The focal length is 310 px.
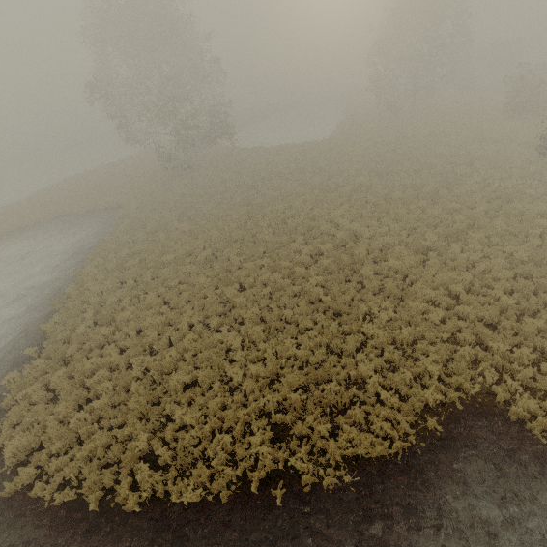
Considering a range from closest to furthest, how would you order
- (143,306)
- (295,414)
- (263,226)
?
(295,414) → (143,306) → (263,226)

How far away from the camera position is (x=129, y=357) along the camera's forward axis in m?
13.0

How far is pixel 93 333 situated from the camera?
1436cm

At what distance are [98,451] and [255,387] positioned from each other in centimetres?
509

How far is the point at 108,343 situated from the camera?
14190 mm

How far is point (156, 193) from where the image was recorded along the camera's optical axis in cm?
3022

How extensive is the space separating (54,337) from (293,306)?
1109 cm

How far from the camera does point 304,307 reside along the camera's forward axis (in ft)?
42.3

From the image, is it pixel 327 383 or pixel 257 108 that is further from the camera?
pixel 257 108

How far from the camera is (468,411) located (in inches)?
340

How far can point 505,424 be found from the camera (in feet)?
26.7

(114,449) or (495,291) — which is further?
(495,291)

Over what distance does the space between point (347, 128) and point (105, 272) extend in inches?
1368

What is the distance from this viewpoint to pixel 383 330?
1124cm

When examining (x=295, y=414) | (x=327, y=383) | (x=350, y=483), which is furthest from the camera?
(x=327, y=383)

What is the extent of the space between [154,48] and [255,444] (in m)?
33.8

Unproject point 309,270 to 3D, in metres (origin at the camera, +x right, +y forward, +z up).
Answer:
(1.86, 15.48, 0.17)

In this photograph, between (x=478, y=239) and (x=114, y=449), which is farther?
(x=478, y=239)

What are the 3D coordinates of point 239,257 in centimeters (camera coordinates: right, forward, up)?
(-196, 1812, 93)

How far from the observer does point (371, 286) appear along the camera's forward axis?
13.5 meters

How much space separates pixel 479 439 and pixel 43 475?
12546 millimetres
